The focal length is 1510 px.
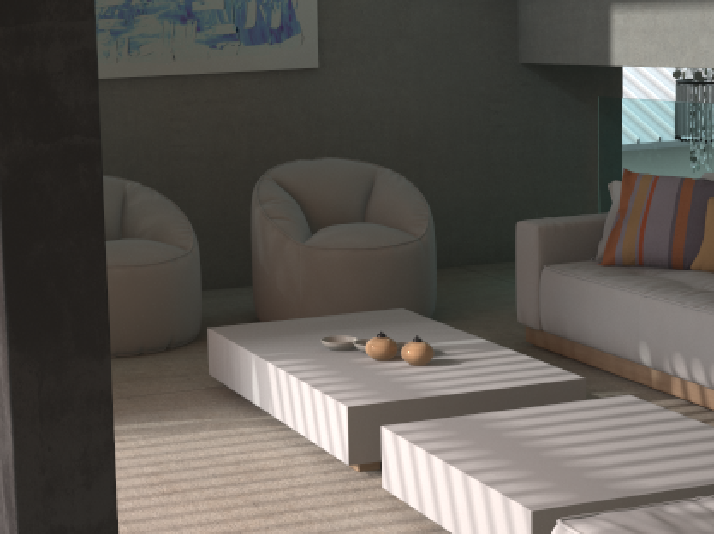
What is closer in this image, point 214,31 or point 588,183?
point 214,31

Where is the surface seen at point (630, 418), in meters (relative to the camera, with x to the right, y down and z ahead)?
(0.84, 0.47, 4.87)

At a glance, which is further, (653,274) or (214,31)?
(214,31)

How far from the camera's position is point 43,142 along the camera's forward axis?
1670 mm

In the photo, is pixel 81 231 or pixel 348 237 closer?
pixel 81 231

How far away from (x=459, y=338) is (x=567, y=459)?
1664 millimetres

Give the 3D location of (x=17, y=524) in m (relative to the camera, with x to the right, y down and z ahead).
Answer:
(-0.39, 0.30, 1.72)

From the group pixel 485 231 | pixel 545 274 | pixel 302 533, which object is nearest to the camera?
pixel 302 533

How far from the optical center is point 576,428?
4753 millimetres

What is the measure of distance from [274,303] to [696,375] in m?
2.26

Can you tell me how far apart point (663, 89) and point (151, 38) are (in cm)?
343

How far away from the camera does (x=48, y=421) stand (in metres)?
1.72

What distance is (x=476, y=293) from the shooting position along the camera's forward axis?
8365 millimetres

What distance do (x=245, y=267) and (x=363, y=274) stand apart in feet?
5.22

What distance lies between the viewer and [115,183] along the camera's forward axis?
24.8ft

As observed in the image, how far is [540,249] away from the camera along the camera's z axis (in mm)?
6848

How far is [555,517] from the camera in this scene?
4019mm

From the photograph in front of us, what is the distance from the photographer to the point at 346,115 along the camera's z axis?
28.9ft

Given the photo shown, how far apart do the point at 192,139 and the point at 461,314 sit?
6.03ft

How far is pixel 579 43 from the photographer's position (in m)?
8.60

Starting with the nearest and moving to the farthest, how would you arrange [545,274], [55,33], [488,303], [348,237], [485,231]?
[55,33] < [545,274] < [348,237] < [488,303] < [485,231]

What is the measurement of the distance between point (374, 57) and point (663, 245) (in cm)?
275

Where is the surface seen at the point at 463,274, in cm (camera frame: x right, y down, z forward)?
(61, 4, 896)
